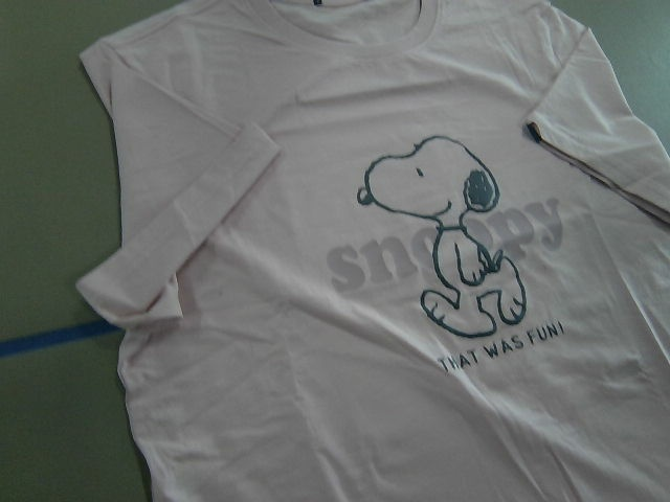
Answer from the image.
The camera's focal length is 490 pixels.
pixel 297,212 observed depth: 0.364m
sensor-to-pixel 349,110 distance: 0.406m
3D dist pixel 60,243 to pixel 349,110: 0.239m
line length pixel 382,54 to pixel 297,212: 0.178m
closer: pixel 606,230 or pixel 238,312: pixel 238,312
